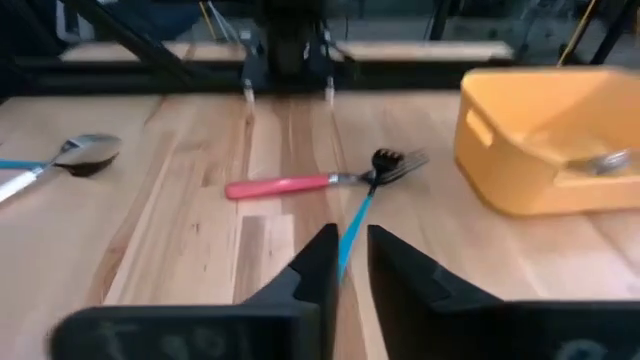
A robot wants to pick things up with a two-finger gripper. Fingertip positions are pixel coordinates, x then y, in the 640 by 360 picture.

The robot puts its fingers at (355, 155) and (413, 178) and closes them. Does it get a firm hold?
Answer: Yes

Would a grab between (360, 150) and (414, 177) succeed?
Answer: Yes

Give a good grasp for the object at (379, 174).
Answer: [[363, 157], [405, 175]]

